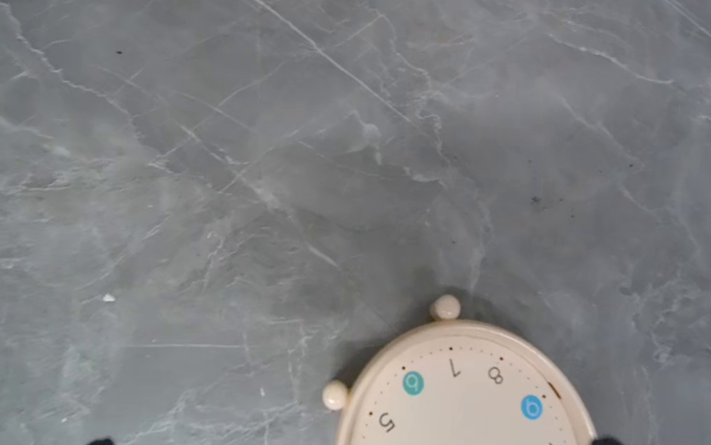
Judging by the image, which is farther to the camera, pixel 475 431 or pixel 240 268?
pixel 240 268

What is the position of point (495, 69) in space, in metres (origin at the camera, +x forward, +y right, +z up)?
(0.304, 0.091, 0.094)

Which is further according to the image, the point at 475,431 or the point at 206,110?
the point at 206,110

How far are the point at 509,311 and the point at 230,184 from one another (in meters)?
0.176

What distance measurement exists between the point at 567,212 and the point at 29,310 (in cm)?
31.4

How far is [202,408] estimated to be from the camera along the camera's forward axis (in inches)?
10.00

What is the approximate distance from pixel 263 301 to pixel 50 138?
16.4cm

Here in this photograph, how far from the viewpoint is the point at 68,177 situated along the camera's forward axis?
27.8 cm

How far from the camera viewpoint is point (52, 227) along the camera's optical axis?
271 mm

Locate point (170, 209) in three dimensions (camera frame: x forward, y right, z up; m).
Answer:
(0.276, -0.109, 0.008)

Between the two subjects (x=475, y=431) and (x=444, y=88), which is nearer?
(x=475, y=431)

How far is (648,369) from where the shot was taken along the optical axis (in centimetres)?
26.9

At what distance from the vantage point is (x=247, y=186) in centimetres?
28.1

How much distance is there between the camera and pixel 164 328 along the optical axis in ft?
0.859

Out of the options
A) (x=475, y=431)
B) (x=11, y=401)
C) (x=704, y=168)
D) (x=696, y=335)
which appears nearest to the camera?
(x=475, y=431)

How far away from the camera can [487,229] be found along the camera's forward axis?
0.924 feet

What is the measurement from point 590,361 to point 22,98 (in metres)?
0.368

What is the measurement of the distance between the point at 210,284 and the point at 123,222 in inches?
2.49

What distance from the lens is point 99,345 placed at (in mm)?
259

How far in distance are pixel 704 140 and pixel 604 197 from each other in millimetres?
78

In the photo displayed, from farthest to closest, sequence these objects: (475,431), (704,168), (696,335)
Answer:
(704,168)
(696,335)
(475,431)

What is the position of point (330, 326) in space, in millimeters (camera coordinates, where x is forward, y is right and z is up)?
(266, -14, -53)

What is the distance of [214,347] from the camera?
0.855ft
